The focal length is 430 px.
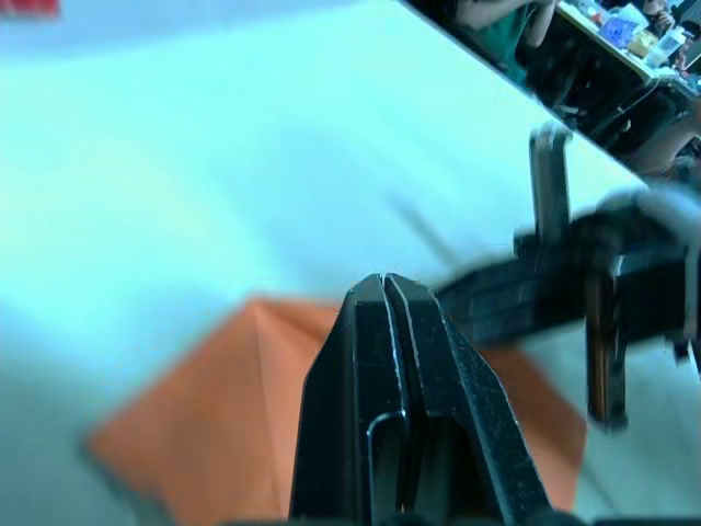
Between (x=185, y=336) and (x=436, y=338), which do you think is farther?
(x=185, y=336)

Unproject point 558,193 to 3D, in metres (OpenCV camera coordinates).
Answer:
(0.080, -0.026, 0.165)

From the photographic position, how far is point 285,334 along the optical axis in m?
0.156

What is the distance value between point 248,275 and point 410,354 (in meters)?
0.113

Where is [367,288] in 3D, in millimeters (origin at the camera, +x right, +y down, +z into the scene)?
(3, 5, 84)

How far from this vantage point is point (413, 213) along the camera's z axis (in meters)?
0.250

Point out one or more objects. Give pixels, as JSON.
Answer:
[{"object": "orange sheet", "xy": [218, 416]}]

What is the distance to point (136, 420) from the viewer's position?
0.389 ft

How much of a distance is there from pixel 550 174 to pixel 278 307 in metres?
0.115

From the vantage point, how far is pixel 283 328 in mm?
158

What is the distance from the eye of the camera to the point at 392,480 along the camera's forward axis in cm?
6.2

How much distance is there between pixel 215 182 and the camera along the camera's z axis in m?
0.193

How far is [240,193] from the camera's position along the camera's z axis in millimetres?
196

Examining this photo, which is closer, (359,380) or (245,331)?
(359,380)

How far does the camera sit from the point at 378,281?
0.294 ft

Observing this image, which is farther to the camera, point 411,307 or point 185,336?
point 185,336

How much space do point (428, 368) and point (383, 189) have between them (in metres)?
0.197
